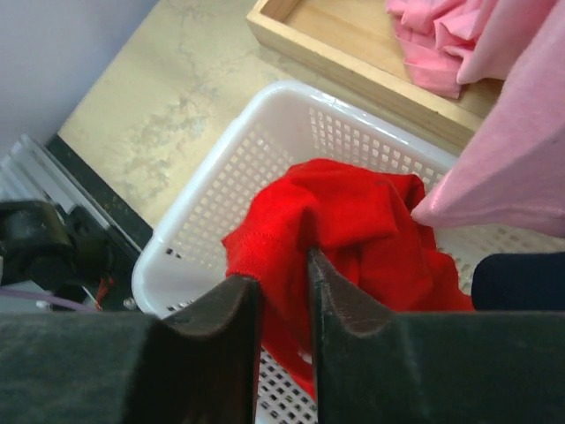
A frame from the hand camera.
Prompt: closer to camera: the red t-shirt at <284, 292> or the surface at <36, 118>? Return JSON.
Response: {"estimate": "red t-shirt at <284, 292>"}

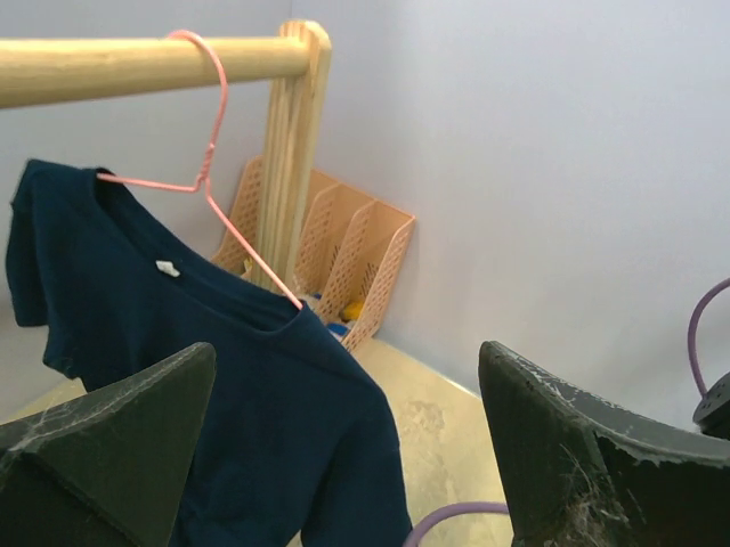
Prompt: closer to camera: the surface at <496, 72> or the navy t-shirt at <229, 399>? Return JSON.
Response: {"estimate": "navy t-shirt at <229, 399>"}

